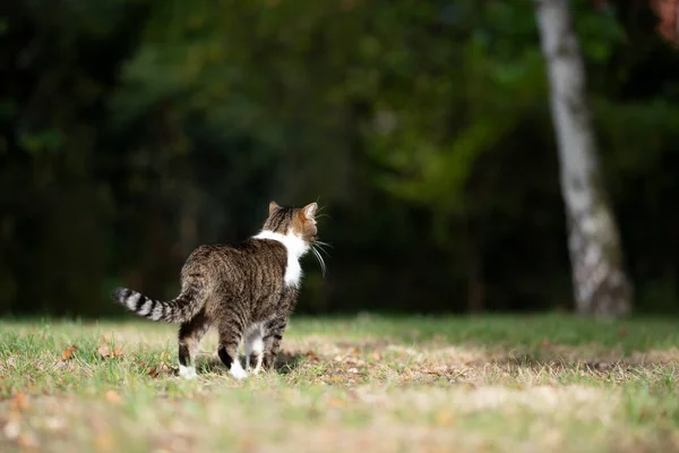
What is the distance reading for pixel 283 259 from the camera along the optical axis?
45.0ft

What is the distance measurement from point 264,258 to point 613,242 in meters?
14.6

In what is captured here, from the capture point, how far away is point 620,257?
27203 mm

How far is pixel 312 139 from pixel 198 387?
3905 centimetres

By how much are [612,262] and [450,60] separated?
13801 millimetres

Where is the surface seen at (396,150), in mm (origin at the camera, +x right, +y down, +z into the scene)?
(1354, -1810, 39750)

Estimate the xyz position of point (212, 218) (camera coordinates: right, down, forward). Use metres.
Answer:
(-4.61, -0.31, 60.81)

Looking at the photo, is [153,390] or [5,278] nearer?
[153,390]

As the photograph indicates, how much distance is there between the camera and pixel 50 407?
8.87 metres

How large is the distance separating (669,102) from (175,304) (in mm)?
28260

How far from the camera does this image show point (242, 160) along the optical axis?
55125mm

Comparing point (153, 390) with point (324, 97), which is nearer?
point (153, 390)

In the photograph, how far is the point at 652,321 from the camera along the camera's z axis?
81.3ft

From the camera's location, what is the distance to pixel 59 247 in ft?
124

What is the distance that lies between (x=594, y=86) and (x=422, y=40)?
430cm

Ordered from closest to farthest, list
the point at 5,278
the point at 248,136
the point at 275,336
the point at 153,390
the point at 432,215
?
the point at 153,390
the point at 275,336
the point at 5,278
the point at 432,215
the point at 248,136

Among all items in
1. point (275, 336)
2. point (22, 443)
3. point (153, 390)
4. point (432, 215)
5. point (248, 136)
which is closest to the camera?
point (22, 443)

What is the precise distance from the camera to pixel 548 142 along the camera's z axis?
40687 mm

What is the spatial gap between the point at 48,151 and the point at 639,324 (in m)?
18.9

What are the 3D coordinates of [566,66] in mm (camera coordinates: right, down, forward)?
(3729, -2632, 27578)

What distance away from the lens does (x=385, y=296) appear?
4325 cm

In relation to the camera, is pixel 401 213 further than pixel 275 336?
Yes

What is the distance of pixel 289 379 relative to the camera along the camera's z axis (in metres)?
11.9
